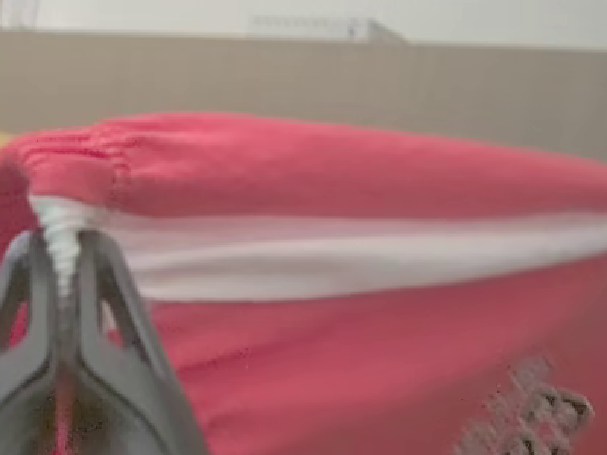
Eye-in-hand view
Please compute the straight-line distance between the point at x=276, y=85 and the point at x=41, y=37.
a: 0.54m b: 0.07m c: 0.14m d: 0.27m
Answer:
a
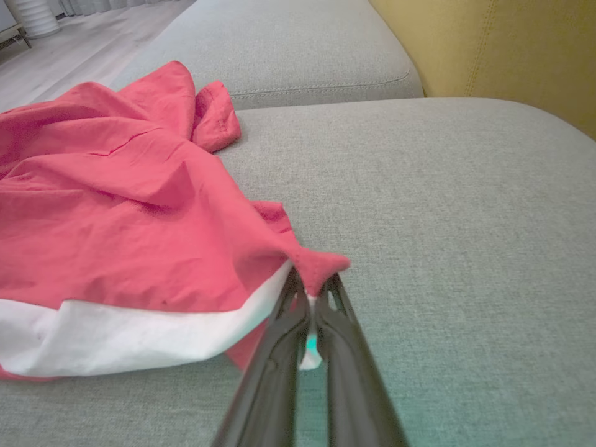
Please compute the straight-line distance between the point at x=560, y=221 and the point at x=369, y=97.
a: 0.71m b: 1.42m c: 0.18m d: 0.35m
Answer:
d
